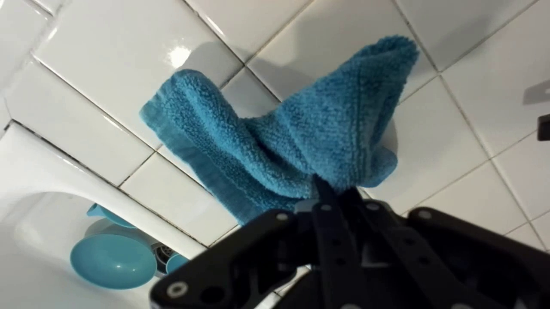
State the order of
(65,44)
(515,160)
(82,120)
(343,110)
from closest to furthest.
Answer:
(343,110), (65,44), (82,120), (515,160)

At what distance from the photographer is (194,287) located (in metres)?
0.086

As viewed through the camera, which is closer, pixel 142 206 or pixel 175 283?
pixel 175 283

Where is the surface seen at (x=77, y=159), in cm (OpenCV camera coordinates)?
(-17.6, 0.2, 27.9)

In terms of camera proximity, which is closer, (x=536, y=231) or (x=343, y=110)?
(x=343, y=110)

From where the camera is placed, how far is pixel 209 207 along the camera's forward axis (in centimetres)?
31.4

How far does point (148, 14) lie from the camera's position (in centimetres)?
22.1

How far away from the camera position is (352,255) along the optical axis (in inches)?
3.61

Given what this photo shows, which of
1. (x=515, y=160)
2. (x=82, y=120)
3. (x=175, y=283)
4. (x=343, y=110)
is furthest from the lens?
(x=515, y=160)

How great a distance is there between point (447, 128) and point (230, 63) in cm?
19.8

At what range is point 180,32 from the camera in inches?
8.99

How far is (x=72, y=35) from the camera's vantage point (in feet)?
0.741

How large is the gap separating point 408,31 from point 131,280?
613 mm

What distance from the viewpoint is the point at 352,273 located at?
0.083 m

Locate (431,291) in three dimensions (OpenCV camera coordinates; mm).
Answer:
(37, 32, 75)

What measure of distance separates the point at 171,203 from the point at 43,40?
0.166 meters

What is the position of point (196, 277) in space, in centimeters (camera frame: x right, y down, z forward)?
(-2.3, 3.4, 8.9)

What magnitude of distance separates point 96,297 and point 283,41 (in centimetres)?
62.3

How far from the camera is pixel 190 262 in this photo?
96mm

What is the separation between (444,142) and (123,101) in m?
0.282

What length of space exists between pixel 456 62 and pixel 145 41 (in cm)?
24.0

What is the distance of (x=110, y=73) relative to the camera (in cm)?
24.1
